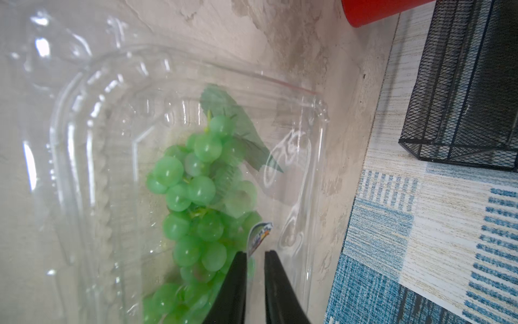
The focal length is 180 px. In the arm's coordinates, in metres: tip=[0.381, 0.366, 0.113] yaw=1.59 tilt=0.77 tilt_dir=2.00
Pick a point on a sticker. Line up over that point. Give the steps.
Sticker: pixel (259, 235)
Going straight down, the gripper lands at: (200, 216)
Offset right in the picture ≈ 0.012 m
Offset up in the picture ≈ 0.006 m (measured in the arm's xy plane; from this camera angle, the point appears below the landing spot)
Picture right, in the arm's axes = (cos(yaw), sin(yaw)) = (cos(1.59), sin(1.59)) = (-0.019, 1.000)
Picture up, in the arm's axes = (-sin(yaw), cos(yaw)) = (-1.000, -0.019)
Move = offset right × picture right + offset up × picture up = 0.012 × (-0.019, 1.000) + 0.006 × (-1.000, -0.019) = (-0.006, 0.012) m
Goal = tip + move = (0.381, 0.366) + (-0.006, 0.012) = (0.375, 0.378) m
Length of the move = √((-0.006)² + 0.012²) = 0.013 m
Lined up already (within 0.02 m)? 0.013 < 0.02, so yes
